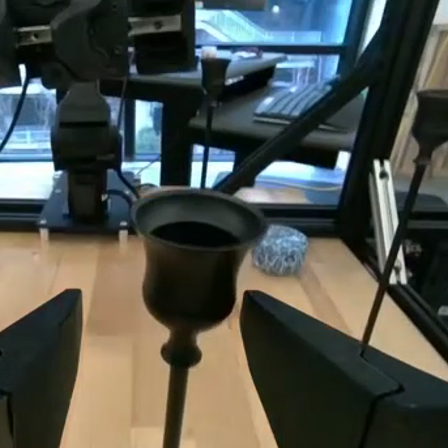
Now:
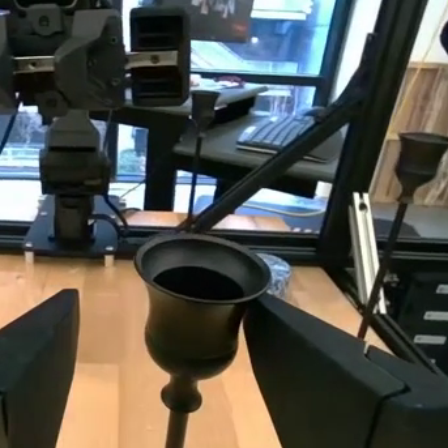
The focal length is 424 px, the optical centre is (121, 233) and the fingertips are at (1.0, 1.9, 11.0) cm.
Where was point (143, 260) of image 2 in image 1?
[138, 213]
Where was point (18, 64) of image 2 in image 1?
[21, 36]
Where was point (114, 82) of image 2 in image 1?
[116, 50]
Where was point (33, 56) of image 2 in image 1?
[34, 27]
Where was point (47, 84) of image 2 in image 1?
[49, 54]
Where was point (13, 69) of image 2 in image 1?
[16, 42]
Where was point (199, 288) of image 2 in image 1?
[195, 239]
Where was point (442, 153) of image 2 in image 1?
out of view
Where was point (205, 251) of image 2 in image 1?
[202, 205]
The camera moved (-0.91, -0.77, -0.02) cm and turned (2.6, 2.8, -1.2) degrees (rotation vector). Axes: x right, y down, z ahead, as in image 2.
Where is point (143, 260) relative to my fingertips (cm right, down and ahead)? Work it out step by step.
Match in image 1: (138, 213)
Lens distortion: small
Corrected for the turn = (138, 213) rotated by (-2.6, -2.8, 1.2) degrees = (117, 232)
Parallax in y = 232 - 260 = -28 px
Pixels from centre = 232 - 233 = -1 px
Depth = (focal length * move down - pixels from centre * move ahead) / parallax = (424 * (-0.77) - (-1) * (-0.02)) / (-28) = (-326.48 - 0.02) / (-28) = -326.5 / (-28) = 11.7 cm
Right of the camera = (x - centre x) * depth / focal length = (143 - 121) * 11.7 / 424 = 0.6 cm
Down from the camera = (y - centre y) * depth / focal length = (260 - 233) * 11.7 / 424 = 0.7 cm
From the fingertips = (right, down, depth) - fingertips = (0.6, 0.7, 11.7) - (1.0, 1.9, 11.0) = (-0.4, -1.2, 0.7) cm
Between the fingers? maybe
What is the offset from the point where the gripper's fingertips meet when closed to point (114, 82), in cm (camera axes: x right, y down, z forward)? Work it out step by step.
Match in image 1: (116, 50)
Lens distortion: small
Corrected for the turn = (116, 50) rotated by (-2.6, -2.8, 1.2) degrees = (99, 72)
Parallax in x = 99 - 114 = -15 px
Pixels from centre = 99 - 121 = -22 px
Depth = (focal length * move right - pixels from centre * move ahead) / parallax = (424 * (-0.91) - (-22) * (-0.02)) / (-15) = (-385.84 - 0.44) / (-15) = -386.28 / (-15) = 25.8 cm
Right of the camera = (x - centre x) * depth / focal length = (114 - 121) * 25.8 / 424 = -0.4 cm
Down from the camera = (y - centre y) * depth / focal length = (82 - 233) * 25.8 / 424 = -9.2 cm
From the fingertips = (right, down, depth) - fingertips = (-0.4, -9.2, 25.8) - (1.0, 1.9, 11.0) = (-1.4, -11.1, 14.8) cm
Between the fingers? no
